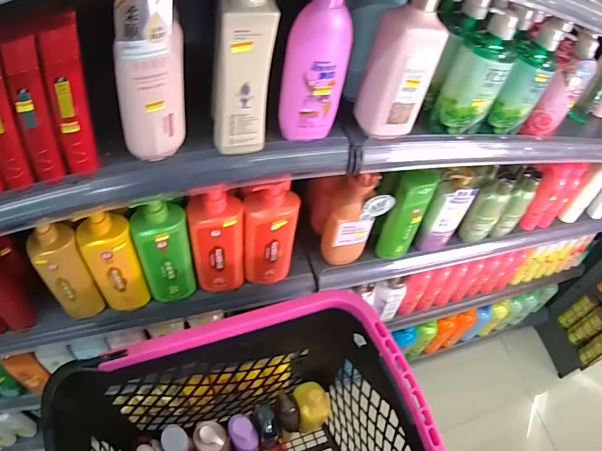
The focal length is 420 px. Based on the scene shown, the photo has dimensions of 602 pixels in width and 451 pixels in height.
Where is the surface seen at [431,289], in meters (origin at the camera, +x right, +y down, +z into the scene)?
(0.357, 0.173, 1.095)

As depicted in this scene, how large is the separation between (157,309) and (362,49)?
0.606m

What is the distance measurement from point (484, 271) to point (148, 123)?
1.006 meters

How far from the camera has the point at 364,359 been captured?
69.2cm

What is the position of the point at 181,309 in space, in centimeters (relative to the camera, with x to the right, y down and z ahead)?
(-24.9, 16.7, 82.2)

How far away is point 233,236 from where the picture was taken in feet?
2.172

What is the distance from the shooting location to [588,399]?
1376 millimetres

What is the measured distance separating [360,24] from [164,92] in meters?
0.289

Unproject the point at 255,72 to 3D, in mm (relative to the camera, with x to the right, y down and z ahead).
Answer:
(-54, -168, 435)

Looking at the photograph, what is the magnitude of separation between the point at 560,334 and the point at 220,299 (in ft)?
5.056

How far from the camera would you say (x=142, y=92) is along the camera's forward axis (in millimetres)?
413

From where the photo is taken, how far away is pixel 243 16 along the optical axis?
1.225ft

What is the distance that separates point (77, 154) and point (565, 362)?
195.4 cm

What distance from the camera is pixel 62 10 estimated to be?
1.253 feet

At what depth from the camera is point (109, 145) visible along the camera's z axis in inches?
20.15

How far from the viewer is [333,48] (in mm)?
452

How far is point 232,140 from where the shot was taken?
493 millimetres
